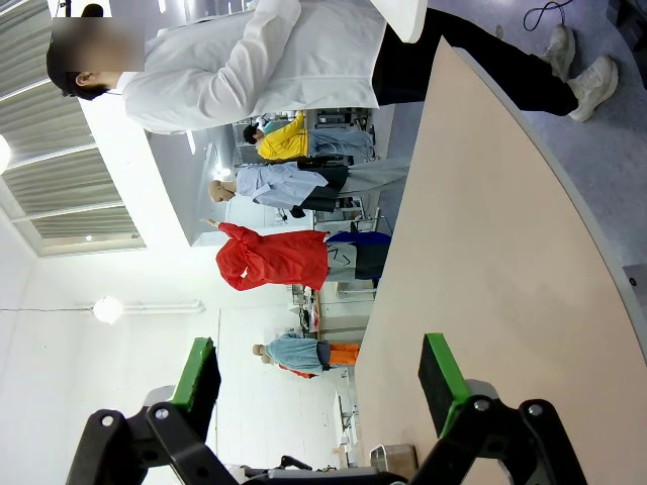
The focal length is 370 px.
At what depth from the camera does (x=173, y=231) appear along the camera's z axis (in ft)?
13.575

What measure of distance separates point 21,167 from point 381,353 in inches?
177.84

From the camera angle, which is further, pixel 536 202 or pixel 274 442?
pixel 274 442

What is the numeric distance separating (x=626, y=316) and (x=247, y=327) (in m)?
5.286

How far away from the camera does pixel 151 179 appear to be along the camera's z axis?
3411 mm

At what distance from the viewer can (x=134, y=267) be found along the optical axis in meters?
4.616

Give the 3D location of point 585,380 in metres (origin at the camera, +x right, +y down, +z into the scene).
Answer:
(0.173, 0.087, 0.188)

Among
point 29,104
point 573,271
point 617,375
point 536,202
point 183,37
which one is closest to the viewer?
point 617,375

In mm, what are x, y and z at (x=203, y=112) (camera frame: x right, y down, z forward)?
(-275, -311, 765)

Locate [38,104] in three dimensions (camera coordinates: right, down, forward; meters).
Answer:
(-2.863, -1.449, 2.655)

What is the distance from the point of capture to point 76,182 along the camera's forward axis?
11.606 ft

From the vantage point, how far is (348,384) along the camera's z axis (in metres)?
4.973

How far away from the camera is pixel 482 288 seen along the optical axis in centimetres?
34.2

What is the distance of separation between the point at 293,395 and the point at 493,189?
4.884 meters

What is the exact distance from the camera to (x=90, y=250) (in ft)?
14.670

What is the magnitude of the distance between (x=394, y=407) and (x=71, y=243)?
5.242 m

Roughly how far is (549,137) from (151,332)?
4954 millimetres

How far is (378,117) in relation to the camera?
150.21 inches

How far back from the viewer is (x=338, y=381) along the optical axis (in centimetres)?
497.3

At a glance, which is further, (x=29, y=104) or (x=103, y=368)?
(x=103, y=368)

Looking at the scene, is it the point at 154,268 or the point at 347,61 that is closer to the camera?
the point at 347,61

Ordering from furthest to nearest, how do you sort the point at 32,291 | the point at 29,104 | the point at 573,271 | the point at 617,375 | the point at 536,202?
the point at 32,291
the point at 29,104
the point at 536,202
the point at 573,271
the point at 617,375

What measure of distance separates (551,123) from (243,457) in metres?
4.643
